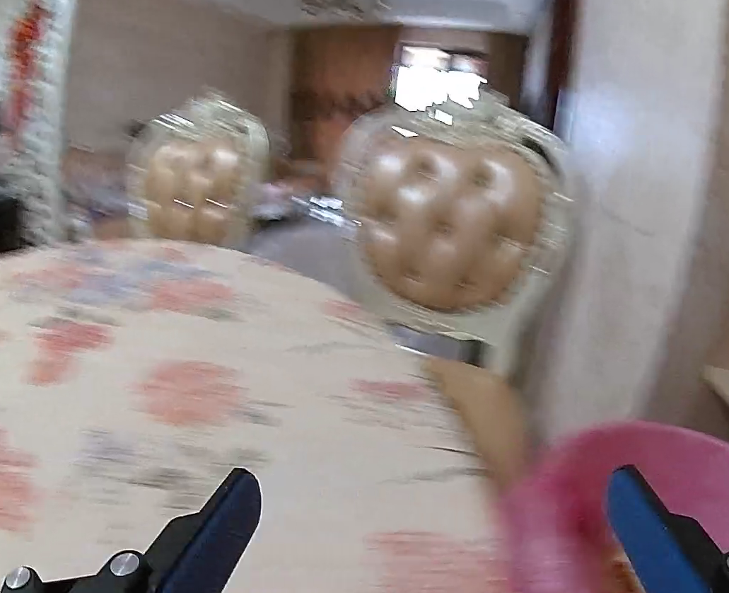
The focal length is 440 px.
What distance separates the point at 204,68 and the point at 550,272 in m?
4.548

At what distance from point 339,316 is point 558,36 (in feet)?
6.959

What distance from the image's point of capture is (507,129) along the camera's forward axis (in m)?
0.897

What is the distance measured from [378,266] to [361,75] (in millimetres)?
4891

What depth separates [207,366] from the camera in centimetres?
37.2

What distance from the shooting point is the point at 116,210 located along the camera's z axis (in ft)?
9.059

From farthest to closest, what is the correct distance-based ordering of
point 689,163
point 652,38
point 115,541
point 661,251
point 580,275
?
point 580,275
point 652,38
point 661,251
point 689,163
point 115,541

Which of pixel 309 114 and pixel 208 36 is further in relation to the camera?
pixel 309 114

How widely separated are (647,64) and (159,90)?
419.1cm

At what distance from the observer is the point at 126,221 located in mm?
2697

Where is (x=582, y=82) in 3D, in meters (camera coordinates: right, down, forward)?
(0.568, -0.617, 0.996)

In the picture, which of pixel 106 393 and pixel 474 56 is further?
pixel 474 56

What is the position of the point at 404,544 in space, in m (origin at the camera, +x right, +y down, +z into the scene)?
(0.018, 0.128, 0.200)

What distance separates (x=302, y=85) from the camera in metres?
5.309

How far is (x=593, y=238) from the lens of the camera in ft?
2.410

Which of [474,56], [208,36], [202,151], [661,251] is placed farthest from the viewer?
[474,56]

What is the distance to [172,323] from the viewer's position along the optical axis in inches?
17.95

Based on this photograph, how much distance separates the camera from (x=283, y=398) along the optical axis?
1.084 ft

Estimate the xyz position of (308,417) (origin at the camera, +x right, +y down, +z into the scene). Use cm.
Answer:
(-4.2, 8.6, 30.7)

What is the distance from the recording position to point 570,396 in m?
0.727

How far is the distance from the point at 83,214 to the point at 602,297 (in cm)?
285.0

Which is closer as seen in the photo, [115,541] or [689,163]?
[115,541]

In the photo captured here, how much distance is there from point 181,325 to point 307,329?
0.145 metres
